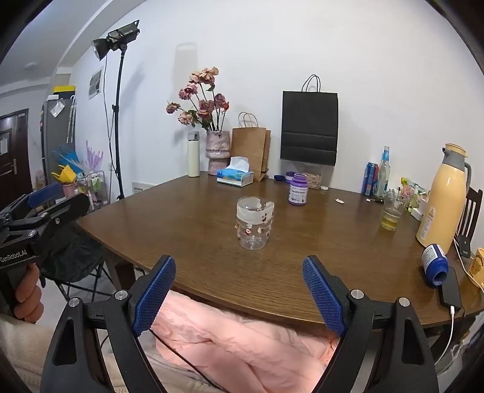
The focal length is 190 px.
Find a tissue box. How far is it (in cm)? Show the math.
Pixel: (229, 176)
Opposite edges: (216, 175), (252, 180)
Size in the image = √((252 − 216)² + (180 − 175)²) = 36 px
Real size ≈ 16.0 cm
Distance from the camera = focal length × real size / size in the image = 190 × 16.0 / 36 = 84.4 cm
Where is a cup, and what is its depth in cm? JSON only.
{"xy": [254, 212], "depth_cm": 32.3}
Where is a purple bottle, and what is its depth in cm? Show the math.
Pixel: (298, 186)
Opposite edges: (297, 205), (299, 173)
Size in the image = √((299 − 297)² + (205 − 173)²) = 32 px
Real size ≈ 10.3 cm
Distance from the camera = focal length × real size / size in the image = 190 × 10.3 / 32 = 61.2 cm
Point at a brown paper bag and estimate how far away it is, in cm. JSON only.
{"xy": [251, 142], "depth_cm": 86.2}
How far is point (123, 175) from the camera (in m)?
1.431
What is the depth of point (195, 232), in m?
0.415
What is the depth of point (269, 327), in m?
0.224
